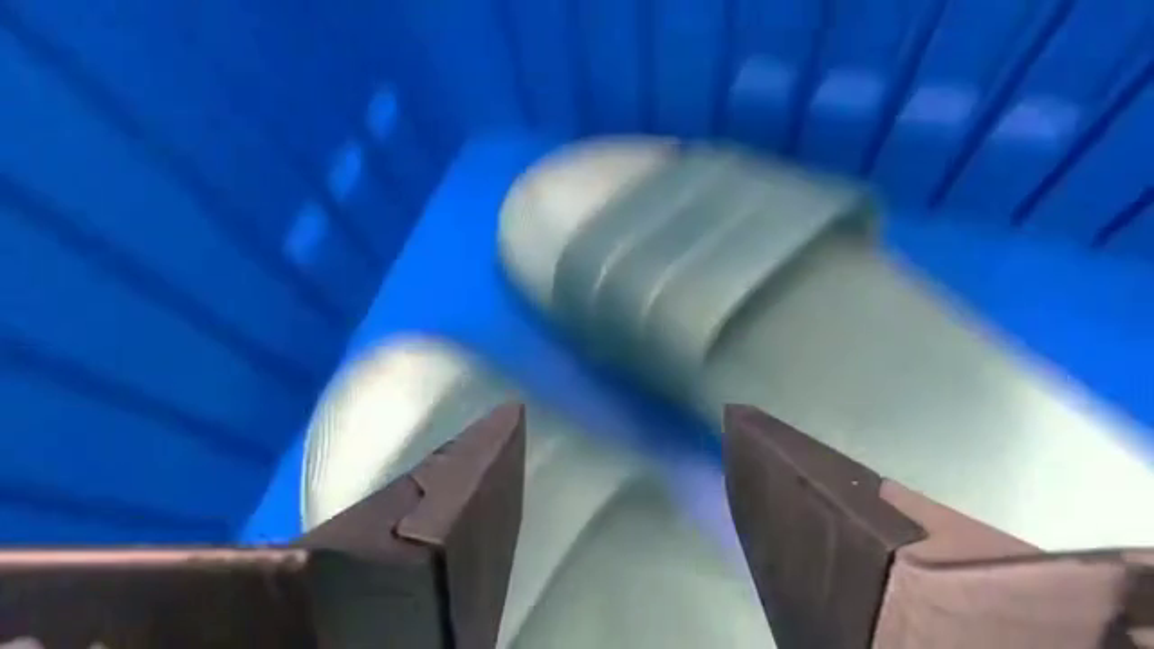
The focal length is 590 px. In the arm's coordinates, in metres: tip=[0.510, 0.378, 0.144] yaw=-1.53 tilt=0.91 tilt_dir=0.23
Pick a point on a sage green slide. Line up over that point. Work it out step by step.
Sage green slide: at (691, 251)
Going straight down, the gripper lands at: (678, 530)
Error right in the image: about 0.014 m
Error up in the image: about 0.081 m
Image right, in the arm's axes = (cos(yaw), sin(yaw)) = (cos(-1.53), sin(-1.53)) = (0.041, -0.999)
Image up, in the arm's axes = (-sin(yaw), cos(yaw)) = (0.999, 0.041)
Move = error right * image right + error up * image up = 0.014 * (0.041, -0.999) + 0.081 * (0.999, 0.041) = (0.081, -0.011) m
New position = tip + move = (0.510, 0.378) + (0.081, -0.011) = (0.591, 0.367) m
Length of the move = sqrt(0.081^2 + (-0.011)^2) = 0.082 m
Already lined up (within 0.02 m)? 0.082 >= 0.02, so no
